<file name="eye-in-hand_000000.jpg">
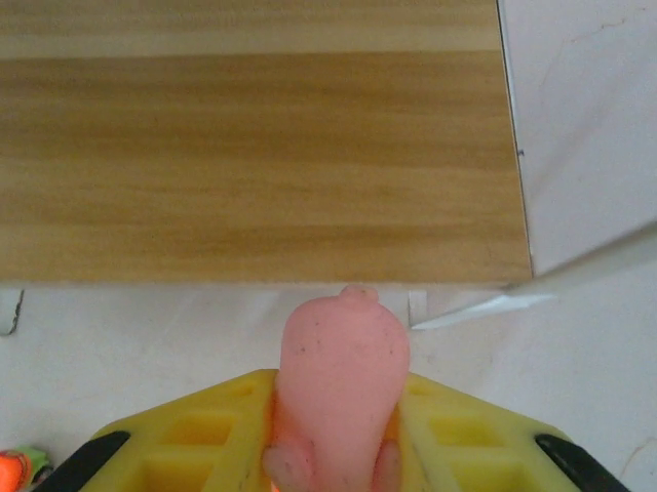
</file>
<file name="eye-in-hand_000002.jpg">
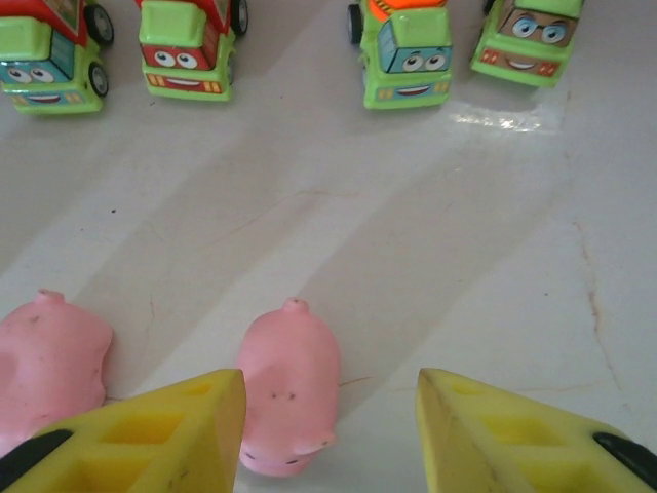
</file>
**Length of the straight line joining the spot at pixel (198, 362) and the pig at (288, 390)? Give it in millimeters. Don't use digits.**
forty-two millimetres

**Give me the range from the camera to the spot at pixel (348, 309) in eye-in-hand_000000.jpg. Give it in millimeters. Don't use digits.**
eighty-three millimetres

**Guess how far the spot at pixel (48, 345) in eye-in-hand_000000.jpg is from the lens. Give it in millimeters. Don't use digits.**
two hundred seventy-one millimetres

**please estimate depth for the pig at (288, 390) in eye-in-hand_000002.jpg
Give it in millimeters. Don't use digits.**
one hundred five millimetres

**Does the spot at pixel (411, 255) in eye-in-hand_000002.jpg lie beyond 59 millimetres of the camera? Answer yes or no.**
yes

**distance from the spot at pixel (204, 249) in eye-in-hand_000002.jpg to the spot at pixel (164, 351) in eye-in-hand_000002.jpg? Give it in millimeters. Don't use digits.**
thirty-six millimetres

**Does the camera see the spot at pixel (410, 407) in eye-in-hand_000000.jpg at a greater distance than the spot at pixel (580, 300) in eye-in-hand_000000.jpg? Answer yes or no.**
no

